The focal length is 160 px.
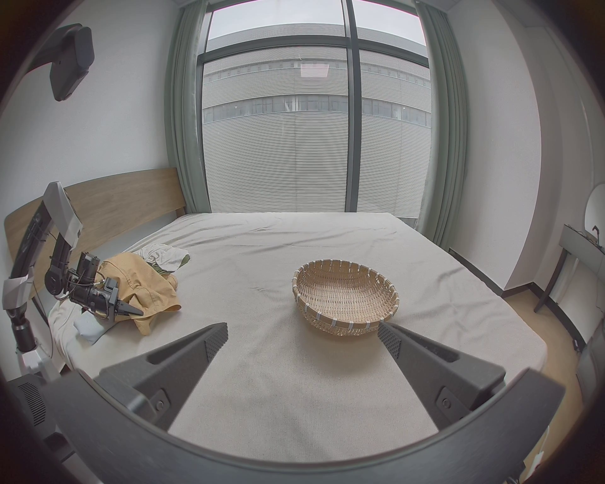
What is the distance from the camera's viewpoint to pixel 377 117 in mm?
1070

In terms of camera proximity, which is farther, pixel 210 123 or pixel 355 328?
pixel 210 123

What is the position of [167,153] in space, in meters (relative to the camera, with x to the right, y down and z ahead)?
(-1.280, -0.851, 1.153)

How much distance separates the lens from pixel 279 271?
59.0 cm

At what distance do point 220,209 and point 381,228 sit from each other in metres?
1.453

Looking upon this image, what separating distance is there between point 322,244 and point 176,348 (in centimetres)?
75.9

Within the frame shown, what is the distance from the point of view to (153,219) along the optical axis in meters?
1.011

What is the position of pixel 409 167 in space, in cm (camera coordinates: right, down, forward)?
(94.4, -66.4, 120.7)

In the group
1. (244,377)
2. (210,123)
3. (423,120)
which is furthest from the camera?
(210,123)

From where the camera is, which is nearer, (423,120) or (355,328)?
(355,328)

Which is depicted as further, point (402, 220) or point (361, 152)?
point (402, 220)

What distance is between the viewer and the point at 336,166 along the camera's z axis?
4.499 feet

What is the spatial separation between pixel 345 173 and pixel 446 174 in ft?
3.079

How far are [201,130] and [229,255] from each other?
1.386 meters

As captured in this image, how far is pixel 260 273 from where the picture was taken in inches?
22.71

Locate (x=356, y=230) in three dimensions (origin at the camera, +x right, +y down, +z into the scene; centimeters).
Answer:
(32.8, -7.6, 96.6)

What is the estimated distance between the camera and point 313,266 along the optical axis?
50.3 centimetres

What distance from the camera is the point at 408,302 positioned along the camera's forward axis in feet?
1.369

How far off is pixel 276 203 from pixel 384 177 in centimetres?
100.3

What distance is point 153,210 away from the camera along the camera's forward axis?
39.95 inches

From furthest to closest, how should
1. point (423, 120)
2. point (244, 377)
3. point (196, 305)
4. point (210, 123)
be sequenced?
point (210, 123), point (423, 120), point (196, 305), point (244, 377)

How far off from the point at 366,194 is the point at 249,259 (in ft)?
3.782

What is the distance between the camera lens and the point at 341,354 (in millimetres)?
301
